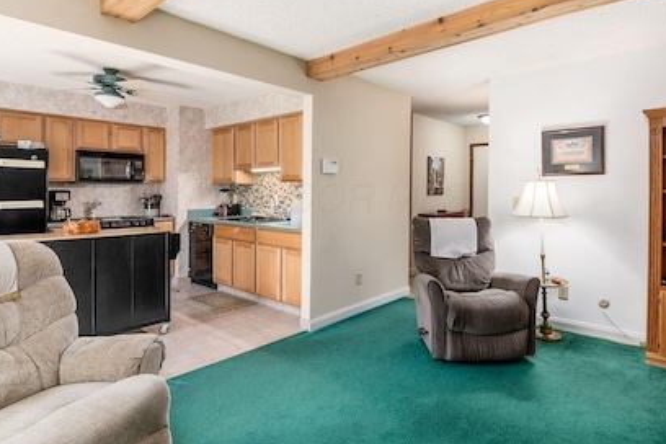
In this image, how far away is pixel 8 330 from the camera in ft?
6.33

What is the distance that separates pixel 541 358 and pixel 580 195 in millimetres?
1490

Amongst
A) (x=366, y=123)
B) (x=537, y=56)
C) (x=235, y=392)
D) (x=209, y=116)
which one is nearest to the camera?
(x=235, y=392)

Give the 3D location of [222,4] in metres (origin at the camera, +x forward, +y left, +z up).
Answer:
(2.56, 0.68, 1.38)

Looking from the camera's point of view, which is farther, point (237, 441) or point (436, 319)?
point (436, 319)

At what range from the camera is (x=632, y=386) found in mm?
2607

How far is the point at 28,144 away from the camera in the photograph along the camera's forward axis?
15.5 feet

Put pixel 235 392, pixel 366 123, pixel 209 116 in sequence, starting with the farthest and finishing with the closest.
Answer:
1. pixel 209 116
2. pixel 366 123
3. pixel 235 392

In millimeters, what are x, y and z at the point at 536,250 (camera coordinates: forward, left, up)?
(3811, -1965, -263)

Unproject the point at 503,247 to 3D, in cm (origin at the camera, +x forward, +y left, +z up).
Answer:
(401, -173, -24)

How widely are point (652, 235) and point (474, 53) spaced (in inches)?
76.9

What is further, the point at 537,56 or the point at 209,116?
the point at 209,116

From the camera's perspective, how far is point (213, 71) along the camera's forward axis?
120 inches

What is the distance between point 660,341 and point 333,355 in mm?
2398

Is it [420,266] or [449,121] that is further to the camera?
[449,121]

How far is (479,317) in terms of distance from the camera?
9.49ft

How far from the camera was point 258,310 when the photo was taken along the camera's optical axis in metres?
4.59

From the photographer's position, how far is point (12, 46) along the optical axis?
3538 millimetres

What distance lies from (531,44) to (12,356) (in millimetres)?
3717

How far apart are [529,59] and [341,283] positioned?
107 inches

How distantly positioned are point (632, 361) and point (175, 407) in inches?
125

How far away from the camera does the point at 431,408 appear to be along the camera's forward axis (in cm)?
244

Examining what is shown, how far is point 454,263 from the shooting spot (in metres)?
3.43
